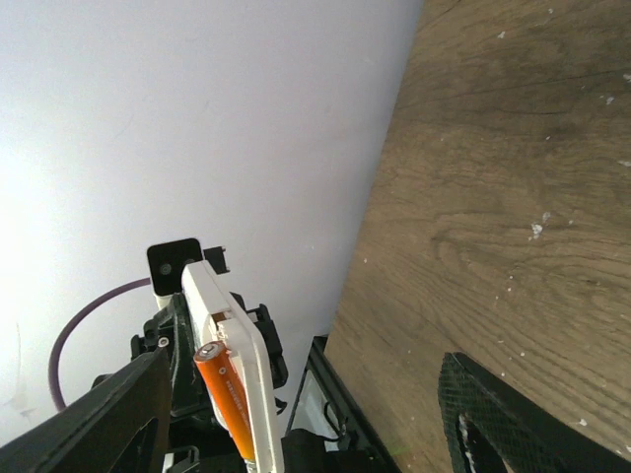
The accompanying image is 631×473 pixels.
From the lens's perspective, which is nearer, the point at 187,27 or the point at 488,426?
the point at 488,426

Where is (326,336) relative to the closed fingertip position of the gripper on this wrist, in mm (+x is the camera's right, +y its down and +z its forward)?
(25, 171, 693)

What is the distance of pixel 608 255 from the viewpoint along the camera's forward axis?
0.973ft

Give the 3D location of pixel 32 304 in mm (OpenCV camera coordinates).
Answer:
(-449, 108, 607)

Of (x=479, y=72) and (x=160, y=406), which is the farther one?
(x=479, y=72)

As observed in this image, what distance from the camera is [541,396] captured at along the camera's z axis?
32.5 centimetres

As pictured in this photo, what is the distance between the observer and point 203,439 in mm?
347

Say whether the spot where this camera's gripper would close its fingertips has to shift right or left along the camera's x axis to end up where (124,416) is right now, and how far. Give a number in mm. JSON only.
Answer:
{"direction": "left", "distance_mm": 37}

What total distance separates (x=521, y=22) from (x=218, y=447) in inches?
21.37

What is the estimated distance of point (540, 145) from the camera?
37.2 cm

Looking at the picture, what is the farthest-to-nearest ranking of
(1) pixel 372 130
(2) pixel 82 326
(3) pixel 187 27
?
1. (1) pixel 372 130
2. (2) pixel 82 326
3. (3) pixel 187 27

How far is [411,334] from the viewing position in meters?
0.503

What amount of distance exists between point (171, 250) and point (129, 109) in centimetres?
39.4

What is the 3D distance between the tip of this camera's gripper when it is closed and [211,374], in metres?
0.043

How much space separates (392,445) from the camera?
495 millimetres

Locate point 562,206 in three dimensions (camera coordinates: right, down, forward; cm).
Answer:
(22.2, -2.7, 34.0)

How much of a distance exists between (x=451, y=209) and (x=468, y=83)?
16.6 cm

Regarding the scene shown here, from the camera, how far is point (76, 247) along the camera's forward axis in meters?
0.608

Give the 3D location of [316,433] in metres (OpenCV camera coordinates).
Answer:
(0.001, 0.030, 0.058)

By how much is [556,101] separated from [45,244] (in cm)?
70.4

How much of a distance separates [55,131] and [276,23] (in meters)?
0.380

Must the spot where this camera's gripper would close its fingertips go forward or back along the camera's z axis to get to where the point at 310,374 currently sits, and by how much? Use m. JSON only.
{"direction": "back", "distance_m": 0.018}

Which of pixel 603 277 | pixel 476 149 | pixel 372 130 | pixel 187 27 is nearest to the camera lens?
pixel 603 277

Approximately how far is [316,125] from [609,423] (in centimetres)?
56.8

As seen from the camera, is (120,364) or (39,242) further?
(120,364)

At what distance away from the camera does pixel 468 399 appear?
0.078m

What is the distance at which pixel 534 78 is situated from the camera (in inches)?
15.48
